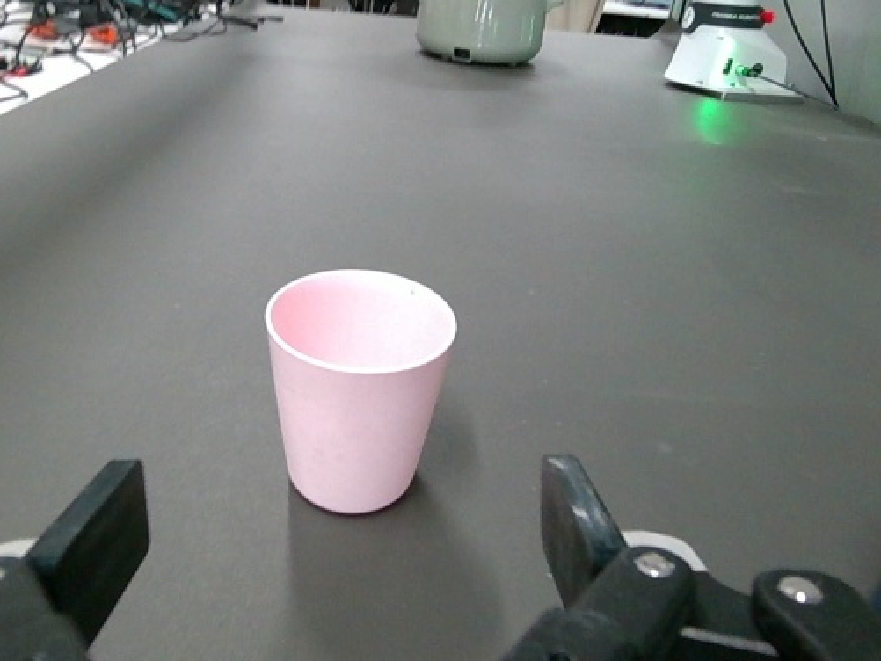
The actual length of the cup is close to 10.3 centimeters.
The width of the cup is 6.4 centimeters.
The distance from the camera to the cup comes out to 24.9 centimeters.
